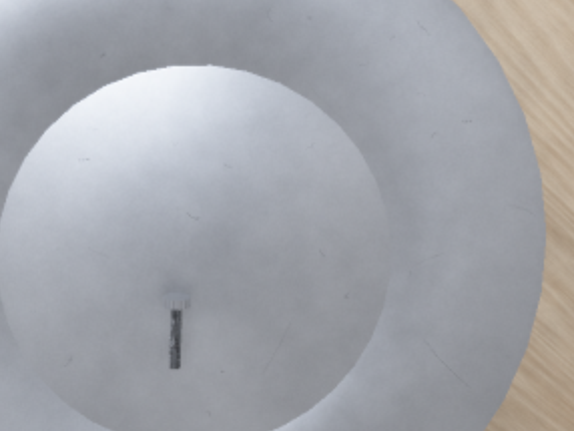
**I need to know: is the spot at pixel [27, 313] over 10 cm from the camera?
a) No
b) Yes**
b)

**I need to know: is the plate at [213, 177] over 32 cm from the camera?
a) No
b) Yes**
a)

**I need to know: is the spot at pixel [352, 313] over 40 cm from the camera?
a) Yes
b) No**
b)

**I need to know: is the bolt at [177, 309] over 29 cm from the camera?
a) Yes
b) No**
b)

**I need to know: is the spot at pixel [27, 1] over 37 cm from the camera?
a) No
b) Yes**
a)

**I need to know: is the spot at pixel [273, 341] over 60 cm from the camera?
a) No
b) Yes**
a)

